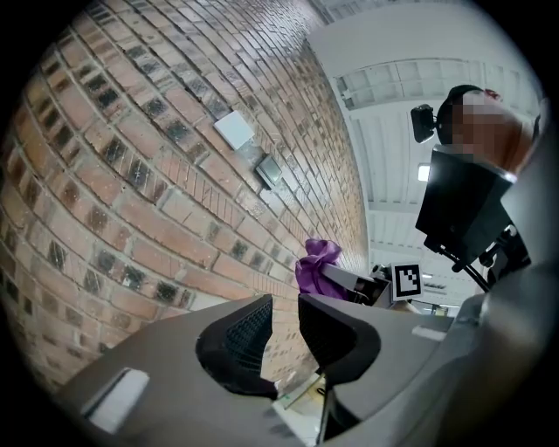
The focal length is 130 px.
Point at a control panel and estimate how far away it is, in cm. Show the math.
Position in the image: (269, 172)
Edge pixels: (260, 160), (278, 181)
Size in the image = sqrt((278 - 260)^2 + (181 - 160)^2) = 28 px
Real size ≈ 8.6 cm
Depth = focal length * real size / size in the image = 130 * 8.6 / 28 = 39.9 cm
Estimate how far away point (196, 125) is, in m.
0.24
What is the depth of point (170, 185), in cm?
22.5
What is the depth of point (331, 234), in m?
0.81
